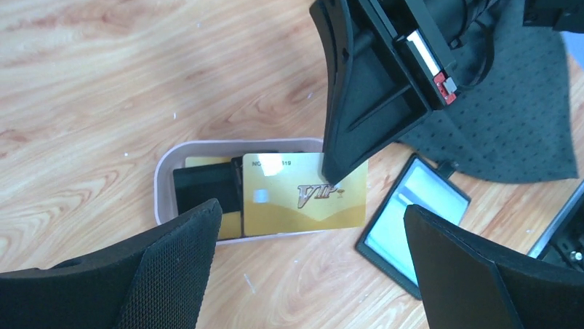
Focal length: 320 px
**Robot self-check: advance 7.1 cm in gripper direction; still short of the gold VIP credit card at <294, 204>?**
No.

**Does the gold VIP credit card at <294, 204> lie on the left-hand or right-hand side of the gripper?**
Left.

